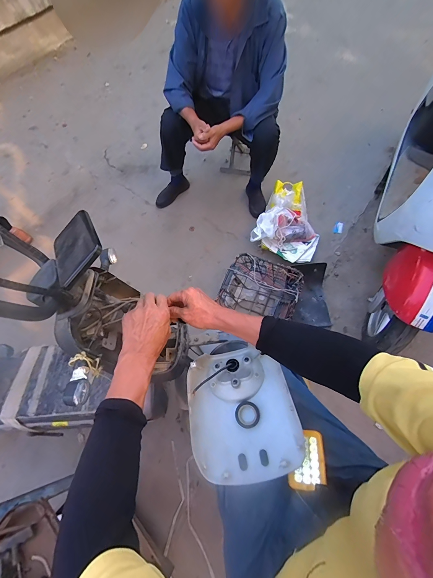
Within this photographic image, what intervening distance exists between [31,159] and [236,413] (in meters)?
2.111

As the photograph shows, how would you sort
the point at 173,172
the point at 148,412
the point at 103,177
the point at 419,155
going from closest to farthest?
the point at 148,412 < the point at 419,155 < the point at 173,172 < the point at 103,177

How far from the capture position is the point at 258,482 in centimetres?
52.2

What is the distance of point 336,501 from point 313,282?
93.6 centimetres

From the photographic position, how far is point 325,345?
435mm

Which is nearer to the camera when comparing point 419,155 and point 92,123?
point 419,155

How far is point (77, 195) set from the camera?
5.251 ft

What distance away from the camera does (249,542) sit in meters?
0.476

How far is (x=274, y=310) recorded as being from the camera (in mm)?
1224

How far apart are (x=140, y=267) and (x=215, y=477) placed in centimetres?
102.7

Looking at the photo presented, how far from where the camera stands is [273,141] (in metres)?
1.129

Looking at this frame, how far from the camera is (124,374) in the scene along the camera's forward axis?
419 millimetres

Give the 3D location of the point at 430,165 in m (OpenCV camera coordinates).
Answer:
(0.920, -0.533, 1.129)

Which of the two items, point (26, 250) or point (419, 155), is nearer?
point (26, 250)

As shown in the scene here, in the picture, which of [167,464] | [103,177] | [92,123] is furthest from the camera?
[92,123]

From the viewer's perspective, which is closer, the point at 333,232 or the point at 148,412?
the point at 148,412

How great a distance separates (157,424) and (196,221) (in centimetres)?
102.0

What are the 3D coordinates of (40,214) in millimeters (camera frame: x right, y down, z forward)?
(-1060, -445, 1578)

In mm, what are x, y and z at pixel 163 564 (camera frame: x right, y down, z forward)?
(-160, 823, 786)

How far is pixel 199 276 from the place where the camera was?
135.2 cm

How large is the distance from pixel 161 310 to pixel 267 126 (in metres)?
0.992

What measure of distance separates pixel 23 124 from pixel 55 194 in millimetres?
760

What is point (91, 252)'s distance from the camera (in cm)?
40.1
